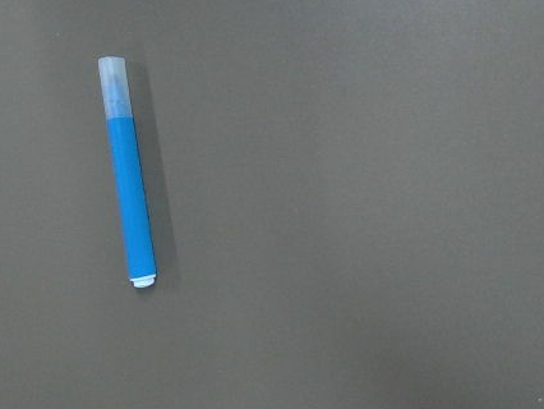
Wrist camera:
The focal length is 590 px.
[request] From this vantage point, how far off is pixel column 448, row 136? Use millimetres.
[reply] Roughly 320 millimetres.
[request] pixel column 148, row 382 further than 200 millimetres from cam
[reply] Yes.
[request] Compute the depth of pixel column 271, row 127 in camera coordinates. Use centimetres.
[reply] I'd say 33.7 centimetres.
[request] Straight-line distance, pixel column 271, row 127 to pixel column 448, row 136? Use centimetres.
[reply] It's about 9.9 centimetres.
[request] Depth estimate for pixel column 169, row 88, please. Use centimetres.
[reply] 34.6 centimetres, roughly.
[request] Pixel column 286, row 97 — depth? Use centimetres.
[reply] It's roughly 33.5 centimetres from the lens.
